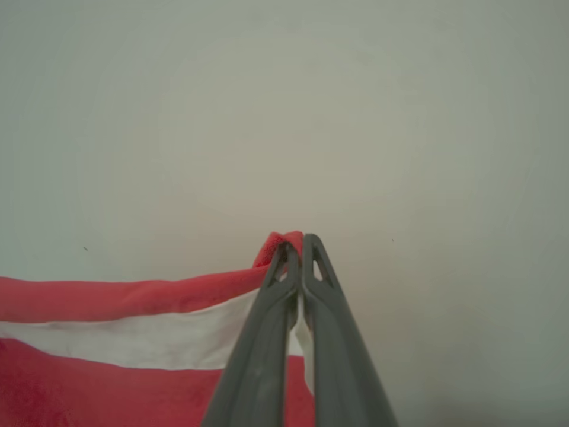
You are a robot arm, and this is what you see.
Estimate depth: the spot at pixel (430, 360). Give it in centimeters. 29 centimeters, roughly.
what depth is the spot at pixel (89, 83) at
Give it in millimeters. Maybe 338 millimeters.
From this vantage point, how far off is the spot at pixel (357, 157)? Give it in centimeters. The depth is 25 centimeters.
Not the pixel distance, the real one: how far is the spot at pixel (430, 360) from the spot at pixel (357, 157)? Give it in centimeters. About 24 centimeters.
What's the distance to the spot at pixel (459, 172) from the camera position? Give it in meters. It's roughly 0.22 meters from the lens.
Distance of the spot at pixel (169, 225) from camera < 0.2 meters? nope
